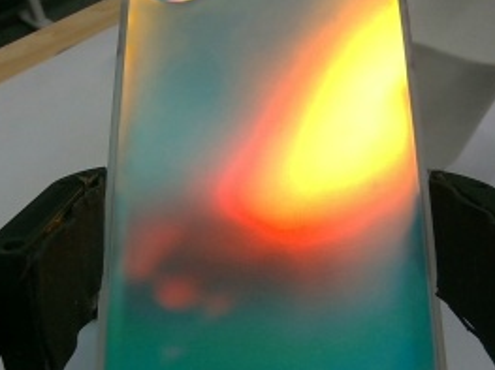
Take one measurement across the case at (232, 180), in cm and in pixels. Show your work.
True size ≈ 6.4 cm
Opposite edges: (108, 180), (424, 180)
Size in pixels = 424 - 108 = 316 px
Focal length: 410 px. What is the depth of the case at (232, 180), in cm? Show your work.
Depth = focal length × true size / size in pixels = 410 × 6.4 / 316 = 8.3 cm
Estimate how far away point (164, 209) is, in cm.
8.3
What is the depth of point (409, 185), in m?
0.08
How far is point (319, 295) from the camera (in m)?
0.08
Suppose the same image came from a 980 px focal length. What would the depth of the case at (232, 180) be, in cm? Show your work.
Depth = focal length × true size / size in pixels = 980 × 6.4 / 316 = 19.8 cm
